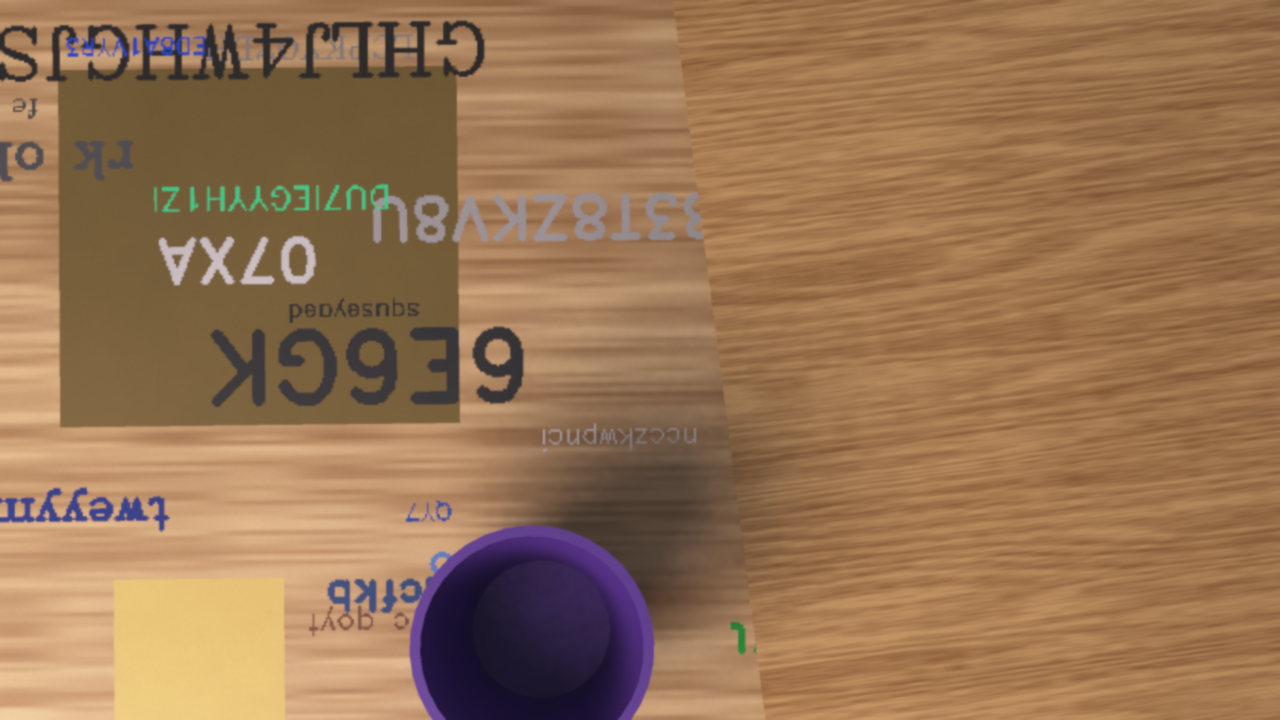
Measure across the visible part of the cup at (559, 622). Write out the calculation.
Actual span ≈ 6.7 cm
Endpoints: (412, 622), (651, 622)
Span in the image = 651 − 412 = 239 px
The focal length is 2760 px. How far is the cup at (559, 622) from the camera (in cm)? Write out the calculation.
Distance from the camera = focal length × actual span ÷ span in the image = 2760 × 6.7 ÷ 239 = 77.4 cm
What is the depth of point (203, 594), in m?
0.858
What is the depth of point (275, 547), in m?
0.859
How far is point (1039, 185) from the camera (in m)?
0.861
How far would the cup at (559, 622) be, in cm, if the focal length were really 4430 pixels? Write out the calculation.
Distance from the camera = focal length × actual span ÷ span in the image = 4430 × 6.7 ÷ 239 = 124.2 cm
